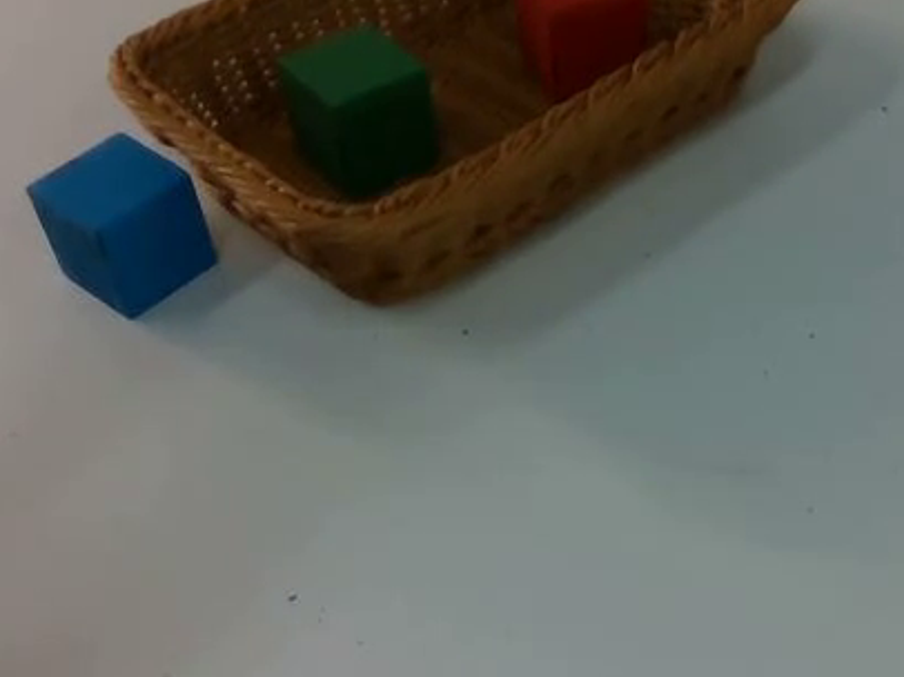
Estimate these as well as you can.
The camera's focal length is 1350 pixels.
Q: Would pushing the blue cube at (121,212) to the right, as seen from the camera, move it toward the green cube at (359,90)?
Options: yes | no
A: yes
Q: Wiping the photo from its right edge toward its left edge, which gets reached sooner, the green cube at (359,90) or the blue cube at (121,212)?
Options: the blue cube | the green cube
A: the green cube
